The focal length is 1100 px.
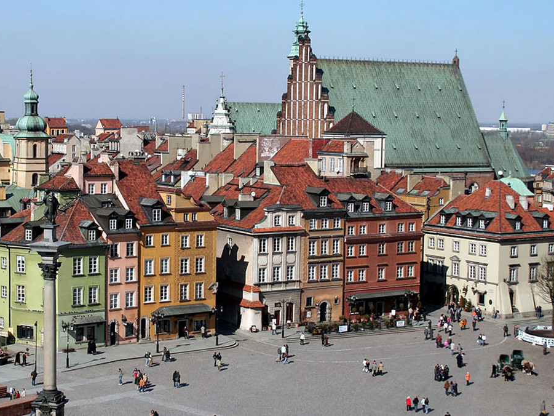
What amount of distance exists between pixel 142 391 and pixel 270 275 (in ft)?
66.0

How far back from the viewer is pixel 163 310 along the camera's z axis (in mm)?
74732

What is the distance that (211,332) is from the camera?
7708cm

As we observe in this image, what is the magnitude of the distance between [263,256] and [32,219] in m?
16.8

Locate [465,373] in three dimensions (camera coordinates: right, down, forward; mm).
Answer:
(11923, 10469, 69905)

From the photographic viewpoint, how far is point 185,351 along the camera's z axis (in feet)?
235

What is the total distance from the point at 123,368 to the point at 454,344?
2398 centimetres

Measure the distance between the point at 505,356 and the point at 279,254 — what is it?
59.7 ft

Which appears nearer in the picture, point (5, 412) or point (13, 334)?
point (5, 412)

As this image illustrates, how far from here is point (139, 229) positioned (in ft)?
244

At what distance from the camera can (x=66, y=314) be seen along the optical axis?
7098 cm

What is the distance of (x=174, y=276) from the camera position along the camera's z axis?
75.8 metres

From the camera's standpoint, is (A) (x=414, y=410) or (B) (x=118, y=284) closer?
(A) (x=414, y=410)

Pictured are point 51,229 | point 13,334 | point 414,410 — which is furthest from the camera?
point 13,334

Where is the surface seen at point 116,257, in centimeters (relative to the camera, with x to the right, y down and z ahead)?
(-1077, 332, 7326)

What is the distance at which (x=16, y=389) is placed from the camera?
59399 millimetres

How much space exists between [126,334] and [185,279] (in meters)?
5.78

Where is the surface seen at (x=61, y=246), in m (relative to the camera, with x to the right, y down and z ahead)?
(-8.07, 1.44, 40.89)

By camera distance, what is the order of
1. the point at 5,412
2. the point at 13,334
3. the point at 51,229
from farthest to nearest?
the point at 13,334 > the point at 5,412 > the point at 51,229

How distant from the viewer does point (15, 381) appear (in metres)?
62.0

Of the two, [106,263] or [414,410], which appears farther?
[106,263]

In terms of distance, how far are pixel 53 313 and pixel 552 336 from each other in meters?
47.5

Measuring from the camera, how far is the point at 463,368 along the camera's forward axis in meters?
71.0
